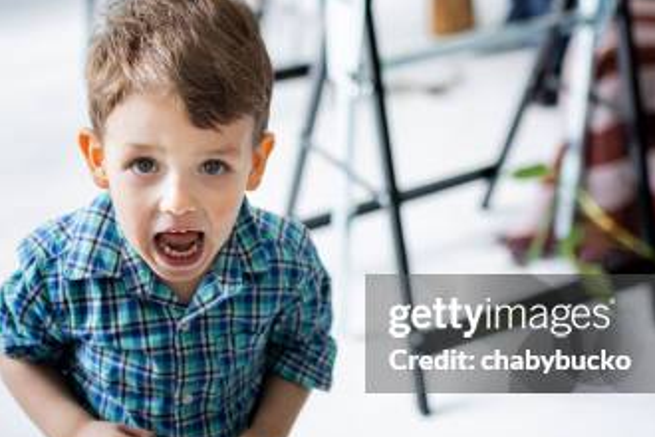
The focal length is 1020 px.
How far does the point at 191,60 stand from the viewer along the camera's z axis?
0.77 m

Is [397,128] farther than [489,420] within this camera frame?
Yes

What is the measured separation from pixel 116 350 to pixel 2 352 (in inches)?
4.3

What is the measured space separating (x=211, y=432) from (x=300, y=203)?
1.40m

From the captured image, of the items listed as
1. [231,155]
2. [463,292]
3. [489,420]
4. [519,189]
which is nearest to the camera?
[231,155]

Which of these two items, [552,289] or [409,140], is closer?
[552,289]

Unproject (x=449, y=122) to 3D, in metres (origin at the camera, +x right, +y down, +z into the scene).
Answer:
(0.32, -0.25, 2.73)

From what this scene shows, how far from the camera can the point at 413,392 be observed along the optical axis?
172 centimetres

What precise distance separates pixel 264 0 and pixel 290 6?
49 centimetres

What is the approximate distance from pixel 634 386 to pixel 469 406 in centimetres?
29

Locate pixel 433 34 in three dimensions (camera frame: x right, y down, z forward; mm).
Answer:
(331, -576, 3231)

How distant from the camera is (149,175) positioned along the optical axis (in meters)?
0.80

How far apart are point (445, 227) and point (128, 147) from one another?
149cm

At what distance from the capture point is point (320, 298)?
0.97 meters

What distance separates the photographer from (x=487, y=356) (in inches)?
71.6

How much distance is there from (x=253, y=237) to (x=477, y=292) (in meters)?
1.14

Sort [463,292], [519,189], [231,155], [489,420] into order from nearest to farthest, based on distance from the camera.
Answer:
[231,155] < [489,420] < [463,292] < [519,189]

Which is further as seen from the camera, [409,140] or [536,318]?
[409,140]

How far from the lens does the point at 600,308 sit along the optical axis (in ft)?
6.08

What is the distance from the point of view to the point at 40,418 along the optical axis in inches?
35.4

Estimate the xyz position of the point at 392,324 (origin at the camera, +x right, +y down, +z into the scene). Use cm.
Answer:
(11, 19, 184)

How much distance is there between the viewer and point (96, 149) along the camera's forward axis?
848mm

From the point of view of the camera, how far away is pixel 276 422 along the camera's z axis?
0.93m
